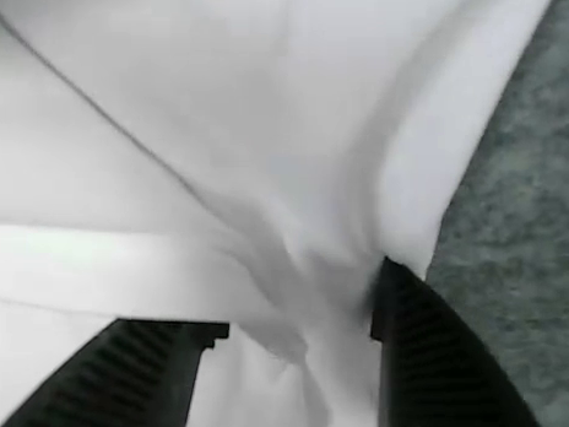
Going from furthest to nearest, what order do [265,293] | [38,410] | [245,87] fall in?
[265,293], [245,87], [38,410]

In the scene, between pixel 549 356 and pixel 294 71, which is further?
pixel 549 356

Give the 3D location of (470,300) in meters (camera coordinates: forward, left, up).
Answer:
(0.125, -0.041, -0.019)

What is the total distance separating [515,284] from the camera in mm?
121

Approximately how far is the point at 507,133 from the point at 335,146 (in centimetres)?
3.1

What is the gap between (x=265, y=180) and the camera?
117mm

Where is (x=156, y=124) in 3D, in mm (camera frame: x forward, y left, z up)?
(115, 27, 19)

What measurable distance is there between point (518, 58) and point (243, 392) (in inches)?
4.08

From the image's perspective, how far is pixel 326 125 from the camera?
0.353 ft

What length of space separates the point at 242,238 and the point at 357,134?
0.037m

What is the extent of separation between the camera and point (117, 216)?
0.127m

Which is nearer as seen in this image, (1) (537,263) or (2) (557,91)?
(2) (557,91)

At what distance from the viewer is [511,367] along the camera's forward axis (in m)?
0.137

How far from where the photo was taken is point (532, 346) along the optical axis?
0.431 feet

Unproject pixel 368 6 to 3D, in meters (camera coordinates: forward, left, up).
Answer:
(0.093, -0.014, 0.034)

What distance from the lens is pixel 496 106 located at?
0.096 meters

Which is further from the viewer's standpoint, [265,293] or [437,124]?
[265,293]

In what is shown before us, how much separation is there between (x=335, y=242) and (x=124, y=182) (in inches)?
1.91

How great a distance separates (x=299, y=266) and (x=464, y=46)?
0.058 m

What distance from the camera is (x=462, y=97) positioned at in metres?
0.096

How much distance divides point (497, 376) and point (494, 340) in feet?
0.135

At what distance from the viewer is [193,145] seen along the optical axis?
11.6cm

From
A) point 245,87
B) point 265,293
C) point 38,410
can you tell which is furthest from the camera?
point 265,293
